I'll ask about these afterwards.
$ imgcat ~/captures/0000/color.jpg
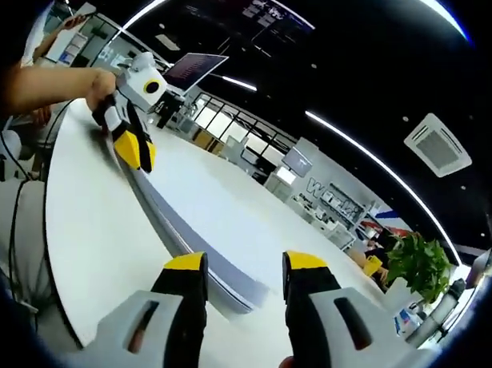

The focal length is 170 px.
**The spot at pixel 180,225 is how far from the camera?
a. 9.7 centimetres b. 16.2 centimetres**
b. 16.2 centimetres

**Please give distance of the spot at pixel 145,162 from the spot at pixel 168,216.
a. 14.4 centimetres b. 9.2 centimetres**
b. 9.2 centimetres

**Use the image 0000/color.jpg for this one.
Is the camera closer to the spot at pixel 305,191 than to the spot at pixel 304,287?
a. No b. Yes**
a. No

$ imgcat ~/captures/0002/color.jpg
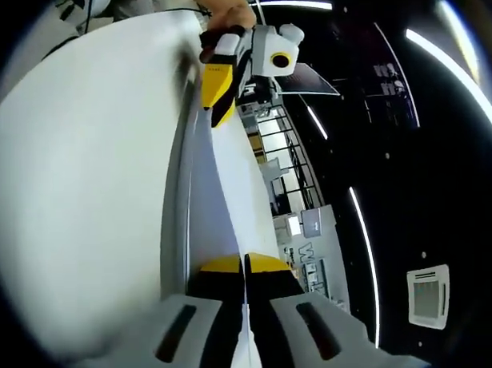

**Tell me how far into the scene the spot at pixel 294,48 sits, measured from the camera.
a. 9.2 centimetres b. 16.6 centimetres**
b. 16.6 centimetres

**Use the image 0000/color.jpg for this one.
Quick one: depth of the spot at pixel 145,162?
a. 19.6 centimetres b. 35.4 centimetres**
a. 19.6 centimetres

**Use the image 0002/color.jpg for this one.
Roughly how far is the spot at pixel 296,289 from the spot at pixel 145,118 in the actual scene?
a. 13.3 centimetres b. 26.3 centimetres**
a. 13.3 centimetres

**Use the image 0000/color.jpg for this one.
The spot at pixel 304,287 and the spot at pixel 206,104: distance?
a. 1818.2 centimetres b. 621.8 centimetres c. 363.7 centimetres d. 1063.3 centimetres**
b. 621.8 centimetres

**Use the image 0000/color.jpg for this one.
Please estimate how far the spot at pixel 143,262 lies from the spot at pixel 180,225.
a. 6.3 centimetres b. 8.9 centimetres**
a. 6.3 centimetres

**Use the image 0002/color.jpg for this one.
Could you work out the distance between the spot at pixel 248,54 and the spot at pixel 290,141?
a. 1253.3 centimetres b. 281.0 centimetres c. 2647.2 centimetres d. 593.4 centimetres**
d. 593.4 centimetres

